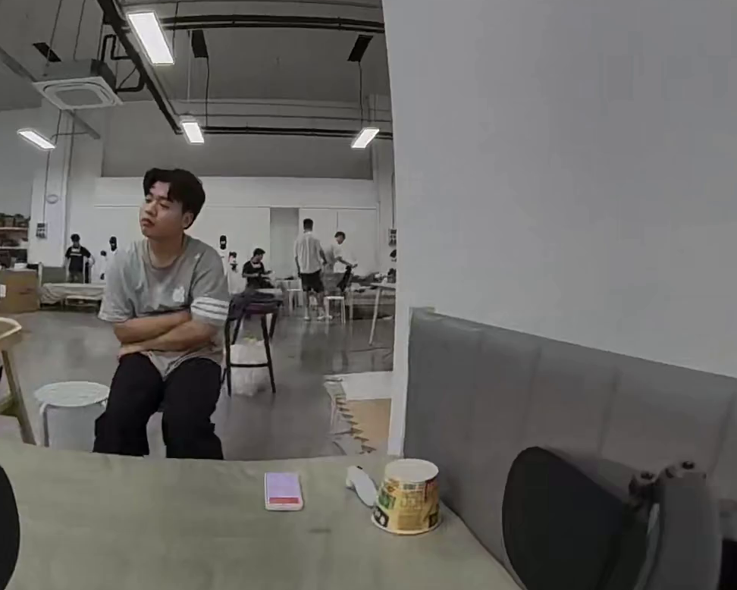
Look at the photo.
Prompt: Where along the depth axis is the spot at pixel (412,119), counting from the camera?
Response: 1315 millimetres

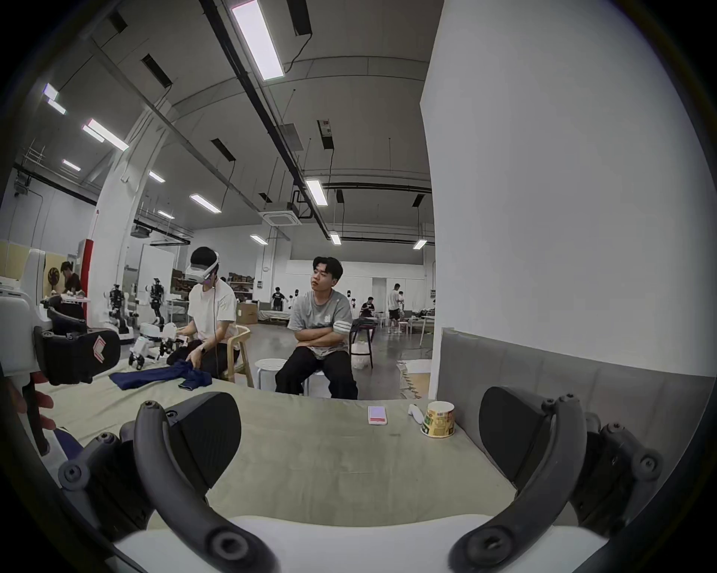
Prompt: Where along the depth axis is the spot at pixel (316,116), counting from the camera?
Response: 4001 millimetres

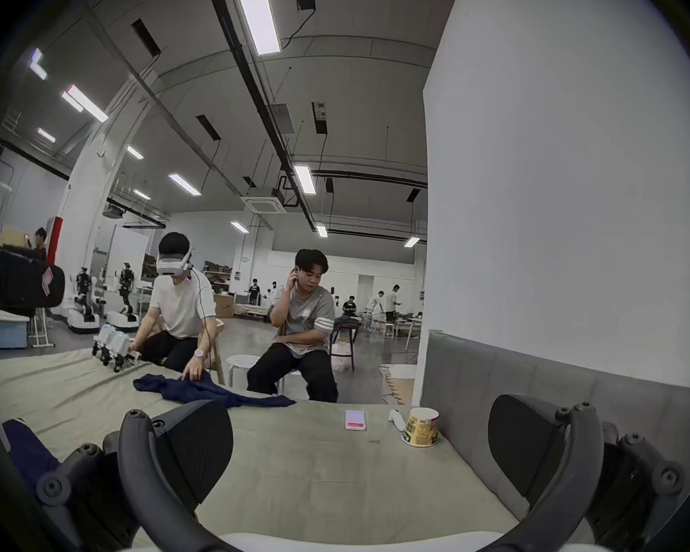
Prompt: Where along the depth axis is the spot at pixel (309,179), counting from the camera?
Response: 4481 millimetres

